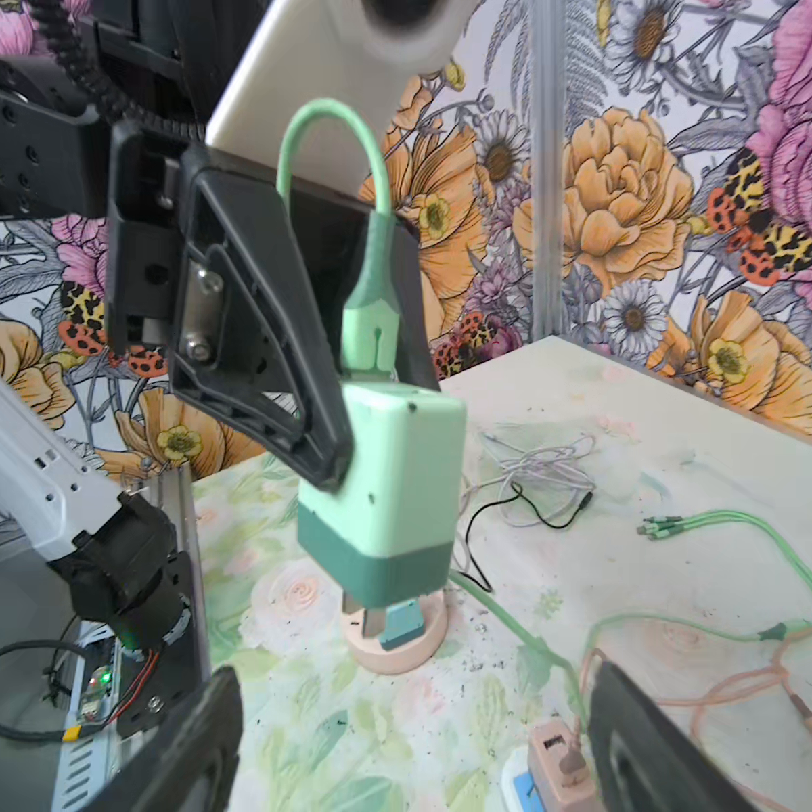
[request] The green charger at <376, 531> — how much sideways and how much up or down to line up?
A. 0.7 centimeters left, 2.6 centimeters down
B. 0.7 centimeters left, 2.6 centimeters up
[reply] B
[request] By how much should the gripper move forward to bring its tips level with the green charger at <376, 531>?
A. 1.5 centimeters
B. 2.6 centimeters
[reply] A
